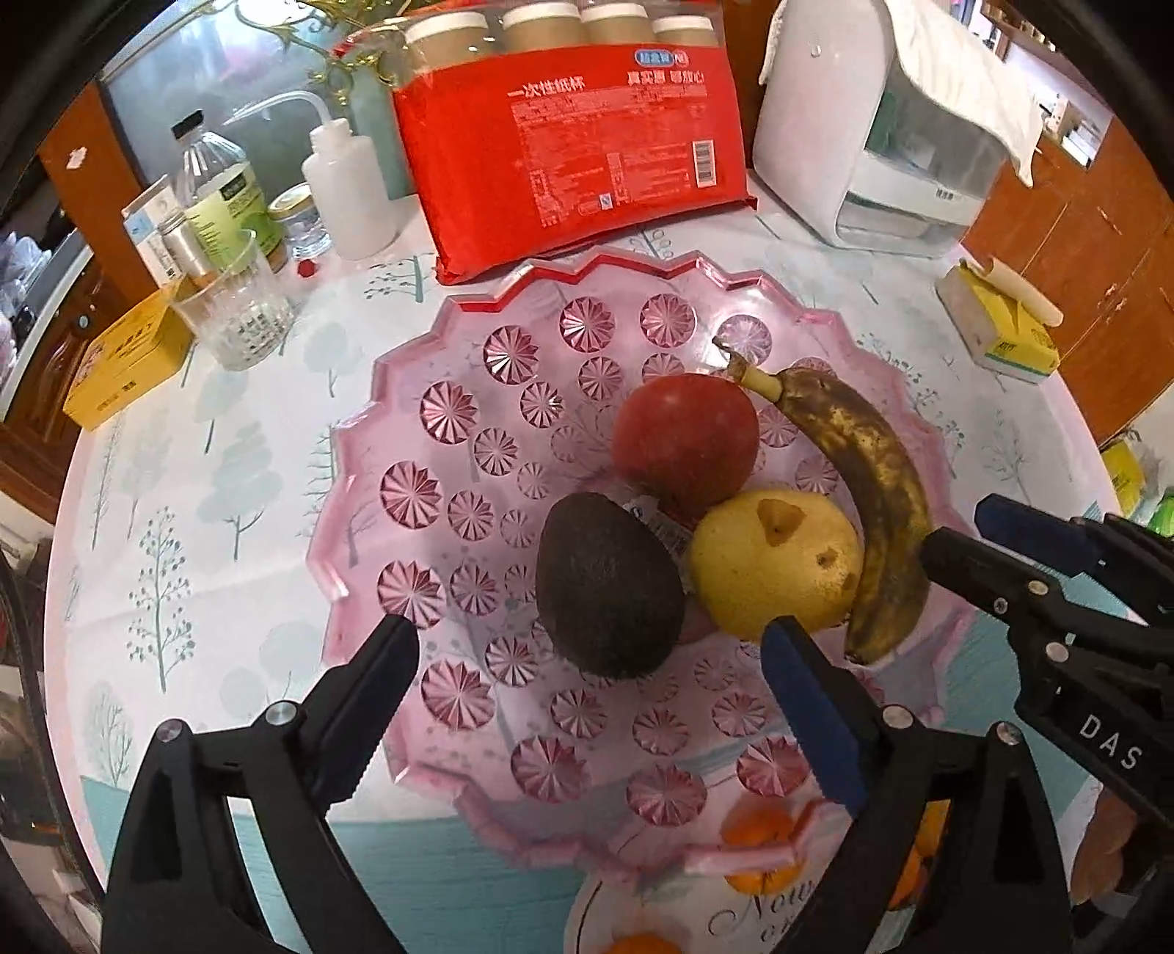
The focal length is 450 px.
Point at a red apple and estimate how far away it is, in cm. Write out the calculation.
Location: (687, 441)
Edges: (632, 391), (744, 484)
Apparent size = √((744 − 632)² + (484 − 391)²) = 146 px
Physical size ≈ 6.1 cm
Distance = focal length × physical size ÷ apparent size = 450 × 6.1 ÷ 146 = 18.8 cm
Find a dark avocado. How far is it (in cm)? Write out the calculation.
Location: (602, 580)
Edges: (599, 677), (622, 508)
Apparent size = √((622 − 599)² + (677 − 508)²) = 171 px
Physical size ≈ 6.6 cm
Distance = focal length × physical size ÷ apparent size = 450 × 6.6 ÷ 171 = 17.4 cm
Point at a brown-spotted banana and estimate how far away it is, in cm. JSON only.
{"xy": [874, 470], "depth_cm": 16.4}
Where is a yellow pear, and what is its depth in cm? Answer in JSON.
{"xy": [778, 566], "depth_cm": 15.1}
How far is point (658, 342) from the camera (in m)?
0.231
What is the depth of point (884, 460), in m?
0.163
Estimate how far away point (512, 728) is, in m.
0.149
